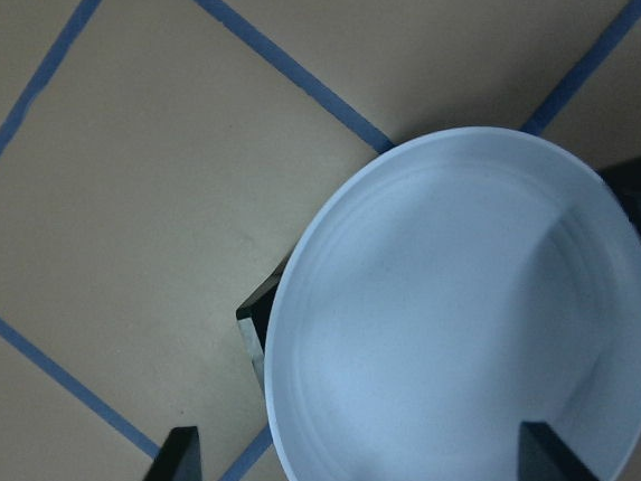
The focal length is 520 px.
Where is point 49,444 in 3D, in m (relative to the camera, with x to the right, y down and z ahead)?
(-0.166, 0.125, 0.314)

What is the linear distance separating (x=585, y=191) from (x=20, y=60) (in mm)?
294

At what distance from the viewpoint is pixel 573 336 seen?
0.827ft

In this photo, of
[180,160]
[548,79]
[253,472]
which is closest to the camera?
[548,79]

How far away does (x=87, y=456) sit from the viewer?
31.3cm

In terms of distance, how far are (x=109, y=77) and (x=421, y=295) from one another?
20.2 cm

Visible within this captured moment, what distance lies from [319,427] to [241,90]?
0.175 metres

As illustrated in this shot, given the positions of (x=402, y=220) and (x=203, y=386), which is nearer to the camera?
(x=402, y=220)

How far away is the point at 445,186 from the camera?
240 mm

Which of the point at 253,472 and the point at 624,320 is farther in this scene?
the point at 253,472

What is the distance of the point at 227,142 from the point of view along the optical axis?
0.897 feet

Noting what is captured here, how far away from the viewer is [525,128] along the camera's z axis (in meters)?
0.257

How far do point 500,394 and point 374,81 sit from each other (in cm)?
17.2

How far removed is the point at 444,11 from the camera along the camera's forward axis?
256mm

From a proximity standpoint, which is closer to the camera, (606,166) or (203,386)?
(606,166)

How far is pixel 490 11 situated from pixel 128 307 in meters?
0.245

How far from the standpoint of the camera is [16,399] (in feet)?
1.026

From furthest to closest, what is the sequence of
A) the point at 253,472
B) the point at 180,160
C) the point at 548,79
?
the point at 253,472
the point at 180,160
the point at 548,79

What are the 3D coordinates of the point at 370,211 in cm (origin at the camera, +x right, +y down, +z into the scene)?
(2.4, -1.3, 24.5)

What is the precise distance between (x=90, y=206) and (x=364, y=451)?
0.650 feet

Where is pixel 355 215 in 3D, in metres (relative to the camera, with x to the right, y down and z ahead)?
(0.016, -0.012, 0.244)

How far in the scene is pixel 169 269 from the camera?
0.284 meters

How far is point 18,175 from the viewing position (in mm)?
292
